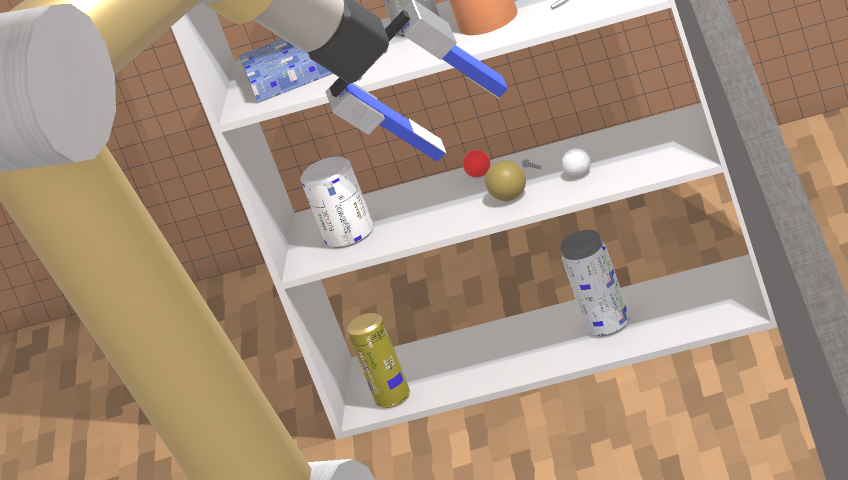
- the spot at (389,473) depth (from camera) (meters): 4.23
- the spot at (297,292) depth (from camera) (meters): 4.31
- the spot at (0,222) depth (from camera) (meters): 4.91
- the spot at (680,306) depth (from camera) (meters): 4.34
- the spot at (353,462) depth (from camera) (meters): 2.33
